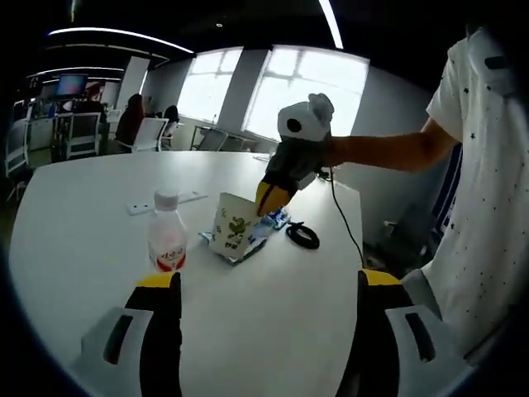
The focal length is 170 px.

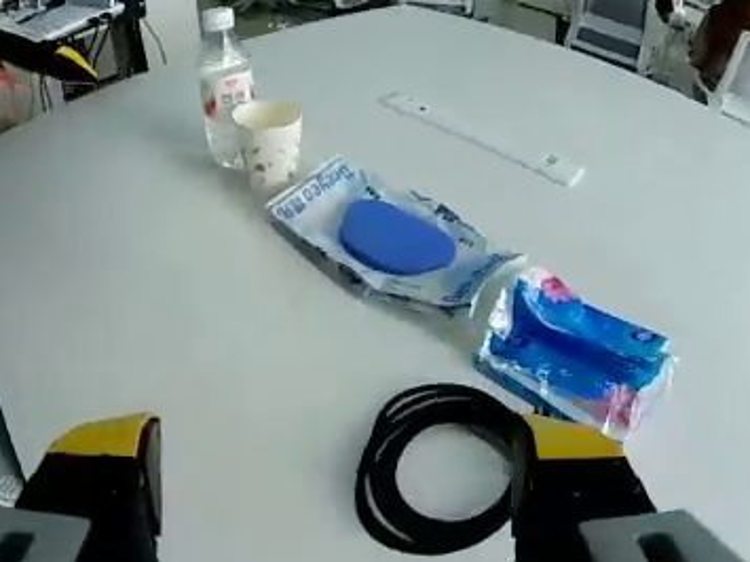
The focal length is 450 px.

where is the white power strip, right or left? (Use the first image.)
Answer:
left
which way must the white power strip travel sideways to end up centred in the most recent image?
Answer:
left
